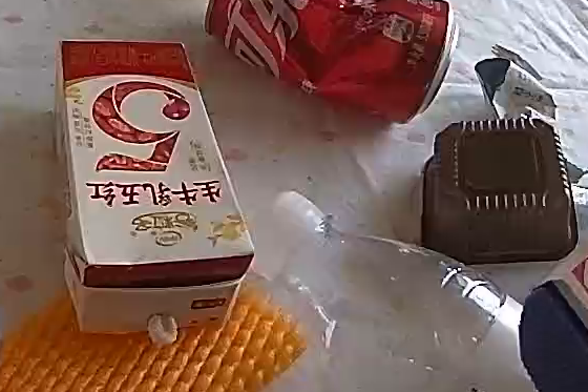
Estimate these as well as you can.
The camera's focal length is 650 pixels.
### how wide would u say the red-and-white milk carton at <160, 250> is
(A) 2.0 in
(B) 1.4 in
A

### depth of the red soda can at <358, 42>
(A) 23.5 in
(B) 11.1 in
B

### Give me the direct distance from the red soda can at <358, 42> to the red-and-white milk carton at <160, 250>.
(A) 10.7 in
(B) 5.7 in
B

